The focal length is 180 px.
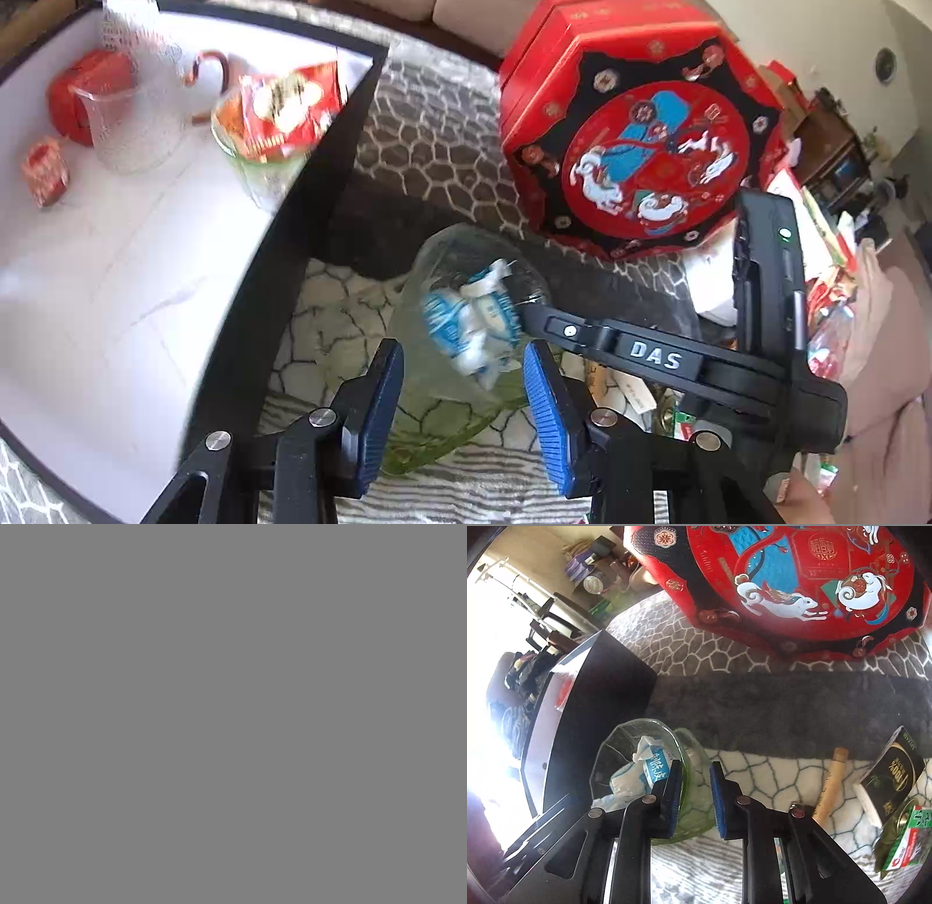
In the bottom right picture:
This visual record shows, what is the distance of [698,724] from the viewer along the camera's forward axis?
210mm

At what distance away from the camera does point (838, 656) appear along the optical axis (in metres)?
0.138

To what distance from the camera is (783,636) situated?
14.1 cm

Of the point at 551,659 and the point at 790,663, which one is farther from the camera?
the point at 551,659

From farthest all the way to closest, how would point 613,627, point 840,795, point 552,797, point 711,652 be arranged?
1. point 613,627
2. point 711,652
3. point 552,797
4. point 840,795

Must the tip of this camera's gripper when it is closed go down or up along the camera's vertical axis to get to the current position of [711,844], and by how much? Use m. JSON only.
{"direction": "down", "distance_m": 0.089}

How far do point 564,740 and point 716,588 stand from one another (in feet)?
0.665

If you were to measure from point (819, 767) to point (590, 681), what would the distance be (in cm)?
25.2

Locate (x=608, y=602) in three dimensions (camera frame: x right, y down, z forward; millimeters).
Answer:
(-735, -996, 1120)

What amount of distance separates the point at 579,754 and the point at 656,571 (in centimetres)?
19.6

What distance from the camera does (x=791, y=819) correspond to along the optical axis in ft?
0.201

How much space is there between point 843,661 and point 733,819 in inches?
7.80

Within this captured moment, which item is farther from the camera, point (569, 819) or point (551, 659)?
point (551, 659)

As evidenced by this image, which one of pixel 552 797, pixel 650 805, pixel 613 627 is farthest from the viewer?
pixel 613 627

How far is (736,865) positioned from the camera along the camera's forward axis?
0.130 meters

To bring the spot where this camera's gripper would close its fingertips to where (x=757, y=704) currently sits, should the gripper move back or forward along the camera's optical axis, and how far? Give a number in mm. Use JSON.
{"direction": "forward", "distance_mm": 52}

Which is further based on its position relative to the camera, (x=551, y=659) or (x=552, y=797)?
(x=551, y=659)

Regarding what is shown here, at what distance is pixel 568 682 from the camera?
1.160 feet

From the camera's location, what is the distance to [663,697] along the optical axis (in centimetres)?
25.4

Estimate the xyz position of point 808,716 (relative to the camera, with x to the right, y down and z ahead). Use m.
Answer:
(0.109, -0.005, 0.150)

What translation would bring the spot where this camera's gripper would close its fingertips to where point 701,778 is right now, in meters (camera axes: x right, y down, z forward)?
(0.005, 0.024, 0.054)

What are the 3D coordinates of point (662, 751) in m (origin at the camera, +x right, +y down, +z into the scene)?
(-0.026, 0.023, 0.139)

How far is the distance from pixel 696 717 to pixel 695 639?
137 mm

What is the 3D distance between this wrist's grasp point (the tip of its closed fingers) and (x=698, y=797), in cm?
6.5

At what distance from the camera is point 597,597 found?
1168mm

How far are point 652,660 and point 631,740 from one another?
0.189m

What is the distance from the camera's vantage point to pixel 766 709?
0.175m
